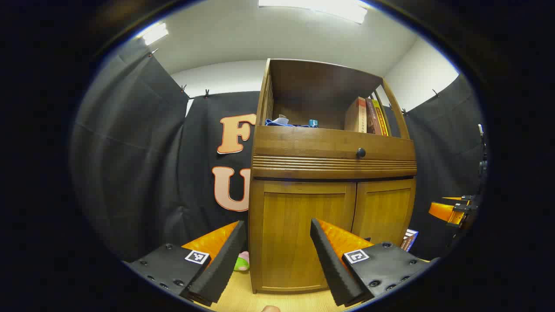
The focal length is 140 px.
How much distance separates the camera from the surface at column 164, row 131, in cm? 66.6cm
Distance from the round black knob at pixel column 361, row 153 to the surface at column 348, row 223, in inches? 8.6in
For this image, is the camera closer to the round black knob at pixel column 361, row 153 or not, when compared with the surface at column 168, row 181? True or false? true
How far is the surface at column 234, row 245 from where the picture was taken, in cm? 9.2cm
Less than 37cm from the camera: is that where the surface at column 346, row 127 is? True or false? false
